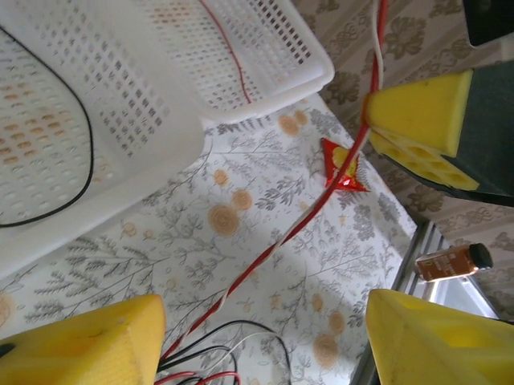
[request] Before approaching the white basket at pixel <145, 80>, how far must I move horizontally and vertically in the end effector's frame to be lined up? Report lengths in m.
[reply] left by 0.102 m, then up by 0.042 m
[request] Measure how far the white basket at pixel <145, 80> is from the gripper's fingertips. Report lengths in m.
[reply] 0.244 m
